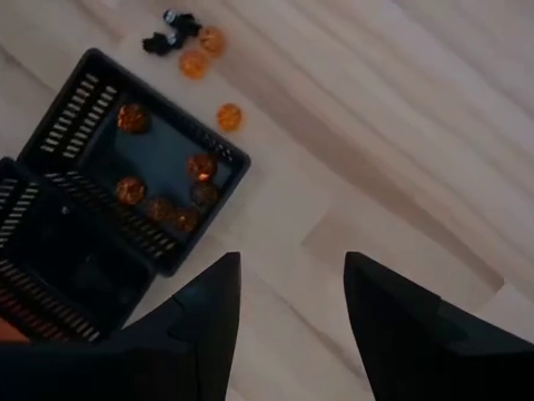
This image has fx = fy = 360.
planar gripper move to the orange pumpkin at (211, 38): 0.051 m to the left and 0.081 m up.
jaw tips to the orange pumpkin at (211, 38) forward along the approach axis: 0.251 m.
